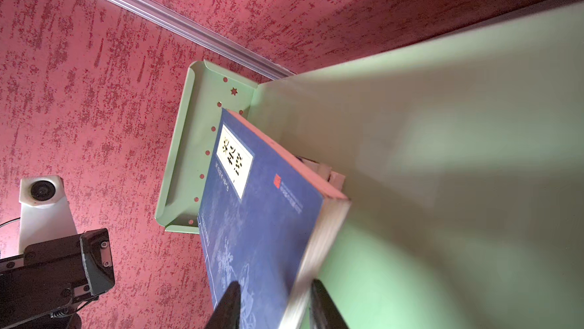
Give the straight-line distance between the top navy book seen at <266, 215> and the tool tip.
Approximately 3.4 cm.
